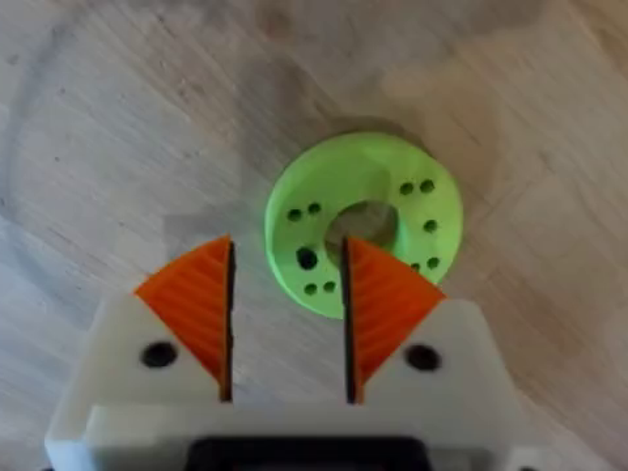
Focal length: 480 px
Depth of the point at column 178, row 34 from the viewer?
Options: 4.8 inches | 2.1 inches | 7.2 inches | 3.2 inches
7.2 inches
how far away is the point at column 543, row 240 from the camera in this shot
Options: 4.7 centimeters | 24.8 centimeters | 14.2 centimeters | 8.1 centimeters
24.8 centimeters
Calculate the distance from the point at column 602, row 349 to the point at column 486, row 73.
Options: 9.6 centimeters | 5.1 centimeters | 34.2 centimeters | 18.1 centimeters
18.1 centimeters
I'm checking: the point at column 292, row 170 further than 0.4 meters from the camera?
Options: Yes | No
No
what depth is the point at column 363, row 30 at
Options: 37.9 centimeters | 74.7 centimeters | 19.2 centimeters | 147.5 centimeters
19.2 centimeters
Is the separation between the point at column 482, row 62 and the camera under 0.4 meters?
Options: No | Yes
Yes
